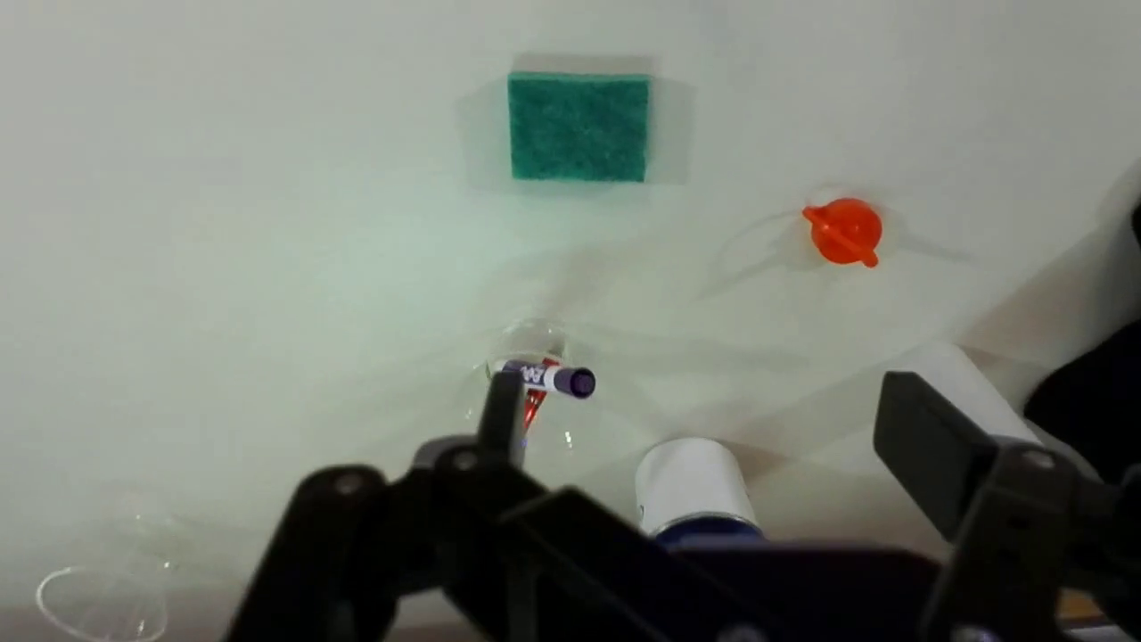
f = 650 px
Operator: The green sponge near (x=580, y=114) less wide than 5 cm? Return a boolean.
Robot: False
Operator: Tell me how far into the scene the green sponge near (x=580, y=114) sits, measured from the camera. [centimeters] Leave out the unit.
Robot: 39.9
